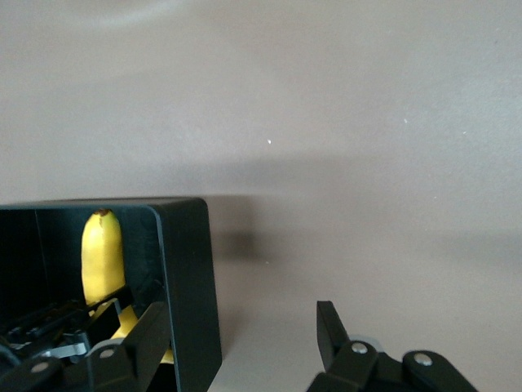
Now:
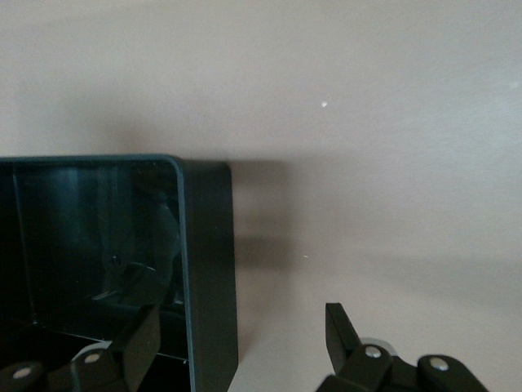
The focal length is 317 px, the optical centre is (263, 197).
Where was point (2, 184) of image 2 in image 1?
[26, 219]
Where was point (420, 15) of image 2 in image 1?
[332, 71]
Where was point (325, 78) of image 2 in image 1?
[268, 122]
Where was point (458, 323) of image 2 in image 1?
[387, 309]
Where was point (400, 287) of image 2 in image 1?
[341, 282]
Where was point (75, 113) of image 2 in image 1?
[80, 158]
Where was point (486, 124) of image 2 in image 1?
[389, 151]
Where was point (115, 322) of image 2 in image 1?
hidden
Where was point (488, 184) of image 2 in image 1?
[396, 198]
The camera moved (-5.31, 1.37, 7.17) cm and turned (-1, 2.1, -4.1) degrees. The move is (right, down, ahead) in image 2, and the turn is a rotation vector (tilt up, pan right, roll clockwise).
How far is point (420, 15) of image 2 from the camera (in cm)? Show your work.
In image 1: (332, 71)
Lens distortion: small
Corrected for the turn = (332, 71) rotated by (1, -2.1, 4.1) degrees = (329, 70)
Shift in x = 329 - 420 = -91 px
Pixels from centre = 329 - 263 = 66 px
Depth = (focal length * move right - pixels from centre * move ahead) / shift = (317 * (-5.31) - 66 * 7.17) / (-91) = (-1683.27 - 473.22) / (-91) = -2156.49 / (-91) = 23.7 cm
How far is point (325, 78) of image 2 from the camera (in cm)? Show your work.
In image 1: (268, 122)
Lens distortion: small
Corrected for the turn = (268, 122) rotated by (1, -2.1, 4.1) degrees = (262, 116)
Shift in x = 262 - 325 = -63 px
Pixels from centre = 262 - 263 = -1 px
Depth = (focal length * move right - pixels from centre * move ahead) / shift = (317 * (-5.31) - (-1) * 7.17) / (-63) = (-1683.27 - (-7.17)) / (-63) = -1676.1 / (-63) = 26.6 cm
